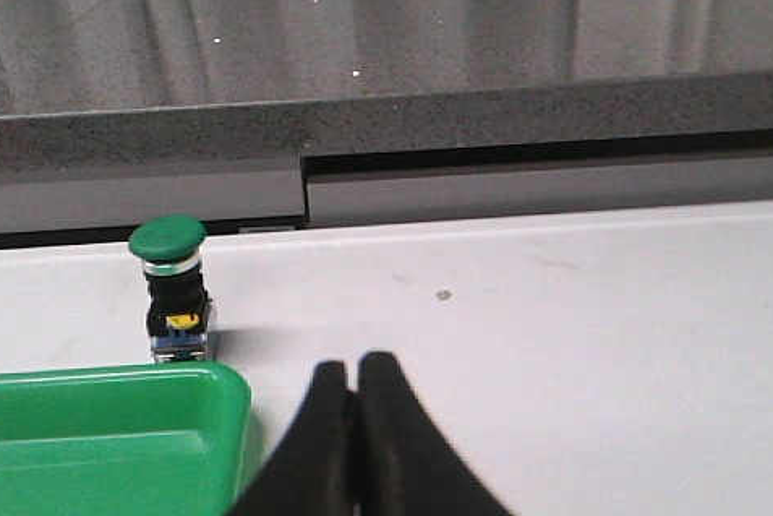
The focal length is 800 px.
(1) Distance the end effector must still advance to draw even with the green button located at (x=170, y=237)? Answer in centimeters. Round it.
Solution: 27
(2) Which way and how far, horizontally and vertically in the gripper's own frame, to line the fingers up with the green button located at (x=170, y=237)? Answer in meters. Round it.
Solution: 0.09 to the left / 0.09 down
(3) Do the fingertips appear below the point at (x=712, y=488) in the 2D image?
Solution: no
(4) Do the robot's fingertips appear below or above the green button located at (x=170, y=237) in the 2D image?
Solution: below
